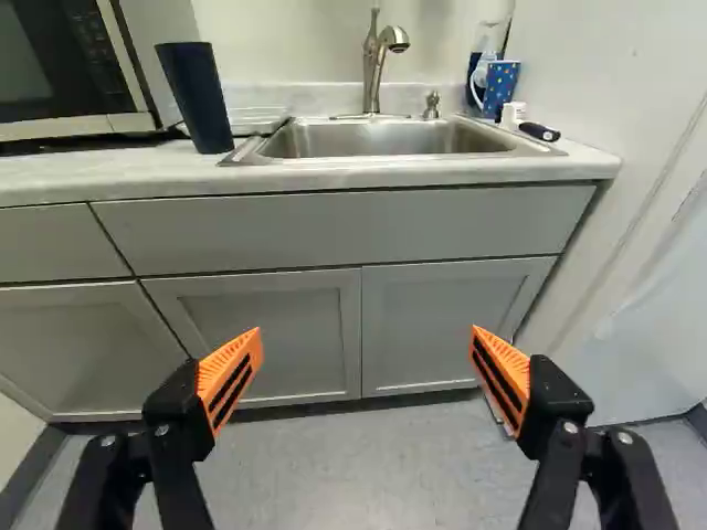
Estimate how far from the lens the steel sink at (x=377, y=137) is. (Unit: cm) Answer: approximately 83.4 cm
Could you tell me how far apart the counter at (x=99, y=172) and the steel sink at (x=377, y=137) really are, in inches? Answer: approximately 26.9 in
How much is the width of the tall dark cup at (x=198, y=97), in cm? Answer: approximately 8.1 cm
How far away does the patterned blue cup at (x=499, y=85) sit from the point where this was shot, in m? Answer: approximately 0.757 m
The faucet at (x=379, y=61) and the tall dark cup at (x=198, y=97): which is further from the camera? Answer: the faucet
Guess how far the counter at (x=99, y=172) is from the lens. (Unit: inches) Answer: approximately 17.5 in
